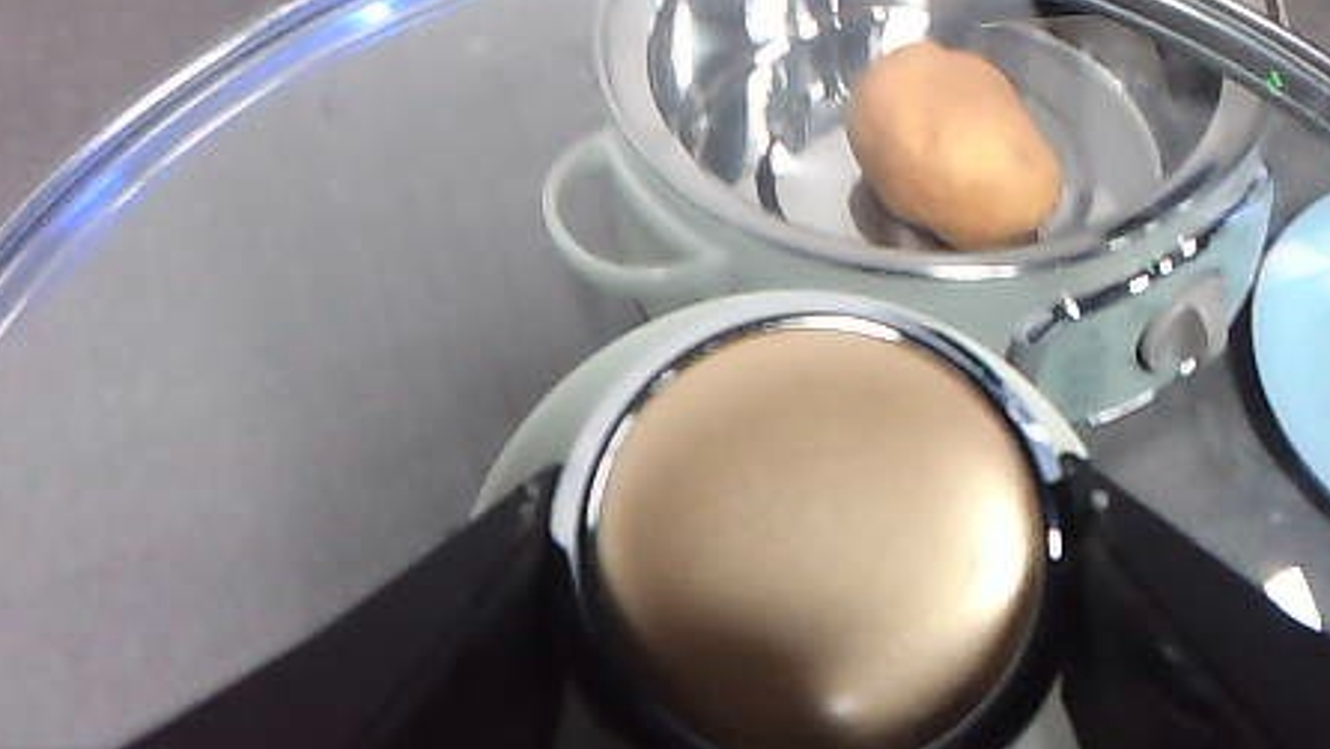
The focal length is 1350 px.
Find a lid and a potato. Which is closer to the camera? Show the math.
Lid: pixel (237, 368), depth ≈ 54.5 cm
Potato: pixel (946, 138), depth ≈ 46.8 cm
Comparison: 46.8 < 54.5
Closer: potato
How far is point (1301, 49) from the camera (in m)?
0.172
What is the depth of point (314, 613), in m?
0.482
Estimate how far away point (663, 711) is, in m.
0.101
